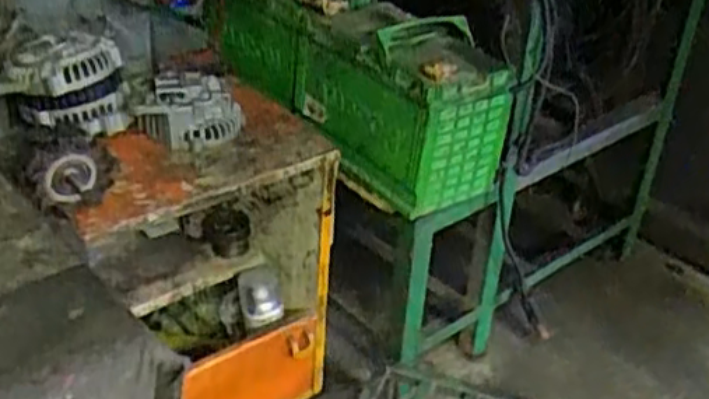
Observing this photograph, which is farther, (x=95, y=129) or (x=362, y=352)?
(x=362, y=352)

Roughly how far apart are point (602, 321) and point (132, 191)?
0.94 m

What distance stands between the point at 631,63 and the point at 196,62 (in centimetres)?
78.5

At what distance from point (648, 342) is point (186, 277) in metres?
0.85

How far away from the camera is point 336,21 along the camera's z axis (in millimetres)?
1316

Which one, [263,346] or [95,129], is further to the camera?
[263,346]

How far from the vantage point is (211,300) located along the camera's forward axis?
1.43 m

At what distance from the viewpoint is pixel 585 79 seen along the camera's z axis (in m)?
1.47

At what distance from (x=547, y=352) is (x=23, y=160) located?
36.88 inches

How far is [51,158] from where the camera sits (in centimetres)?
95.9

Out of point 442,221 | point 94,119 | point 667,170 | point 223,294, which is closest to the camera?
point 94,119

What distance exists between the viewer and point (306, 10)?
1.29m

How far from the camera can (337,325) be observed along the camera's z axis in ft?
4.79

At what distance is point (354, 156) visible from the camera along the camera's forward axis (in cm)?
121.8

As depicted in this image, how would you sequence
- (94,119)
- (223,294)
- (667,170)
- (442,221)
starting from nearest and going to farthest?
(94,119) → (442,221) → (223,294) → (667,170)

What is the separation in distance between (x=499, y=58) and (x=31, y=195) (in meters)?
0.64

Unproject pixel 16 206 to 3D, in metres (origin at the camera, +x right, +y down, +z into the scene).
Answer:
(-0.358, 0.007, 0.901)

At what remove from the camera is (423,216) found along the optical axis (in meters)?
1.22

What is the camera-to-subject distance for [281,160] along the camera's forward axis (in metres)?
1.18

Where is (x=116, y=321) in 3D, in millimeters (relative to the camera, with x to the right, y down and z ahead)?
(-211, 108, 752)

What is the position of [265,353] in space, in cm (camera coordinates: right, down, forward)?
(-13.6, 23.5, 128.5)

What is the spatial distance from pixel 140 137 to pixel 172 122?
48 mm
